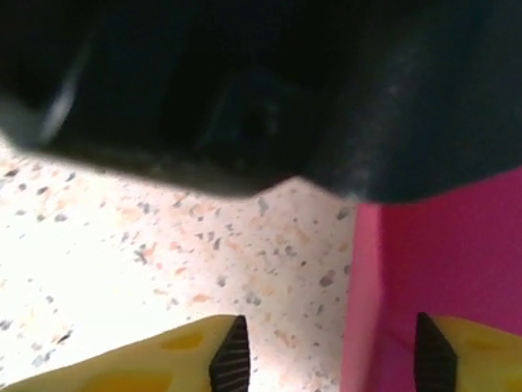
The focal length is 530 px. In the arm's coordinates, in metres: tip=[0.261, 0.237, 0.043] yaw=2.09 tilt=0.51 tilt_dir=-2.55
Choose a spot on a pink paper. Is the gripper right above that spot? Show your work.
Pink paper: at (517, 252)
Where the gripper would land: (337, 294)
Offset right in the picture ≈ 0.043 m
Offset up in the picture ≈ 0.010 m
Picture right, in the arm's axes = (cos(yaw), sin(yaw)) = (cos(2.09), sin(2.09)) = (-0.496, 0.868)
Picture up, in the arm's axes = (-sin(yaw), cos(yaw)) = (-0.868, -0.496)
Move = offset right · picture right + offset up · picture up = 0.043 · (-0.496, 0.868) + 0.010 · (-0.868, -0.496) = (-0.030, 0.032) m
Target = tip + move = (0.261, 0.237) + (-0.030, 0.032) = (0.231, 0.269) m
Distance to move = √((-0.030)² + 0.032²) = 0.044 m
Lined up (within 0.02 m)? 0.044 ≥ 0.02, so no
